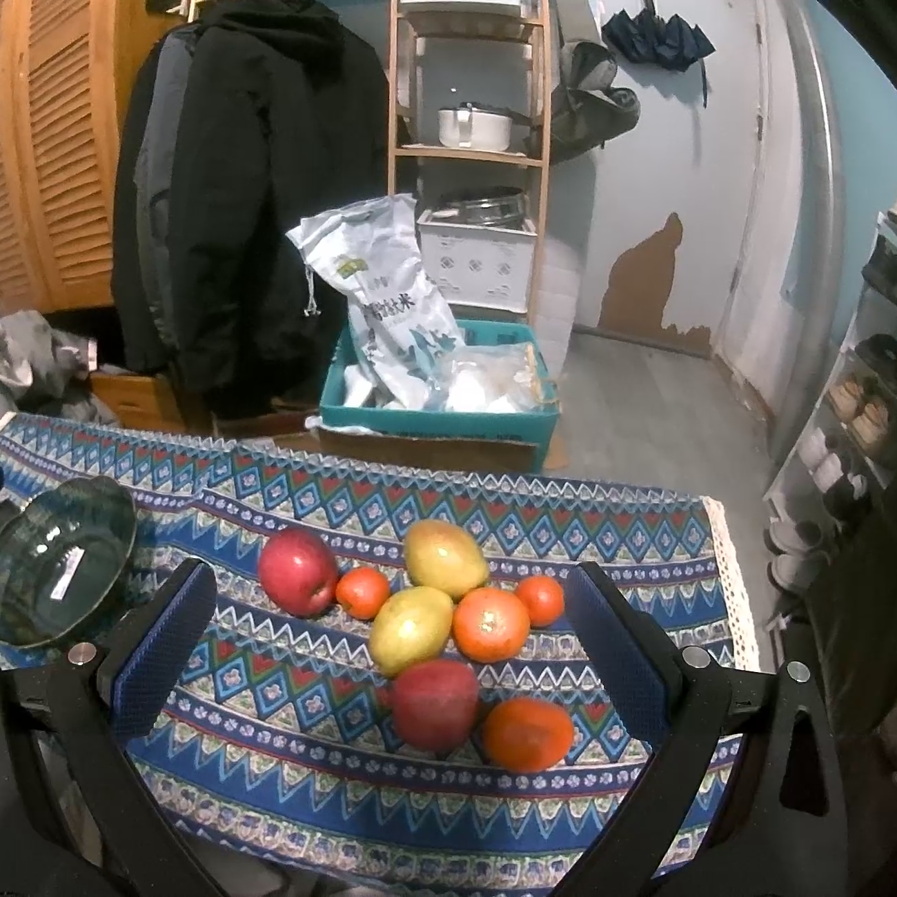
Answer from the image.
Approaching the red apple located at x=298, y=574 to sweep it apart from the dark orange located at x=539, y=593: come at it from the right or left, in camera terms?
right
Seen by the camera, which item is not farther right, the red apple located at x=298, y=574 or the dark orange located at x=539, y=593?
the red apple
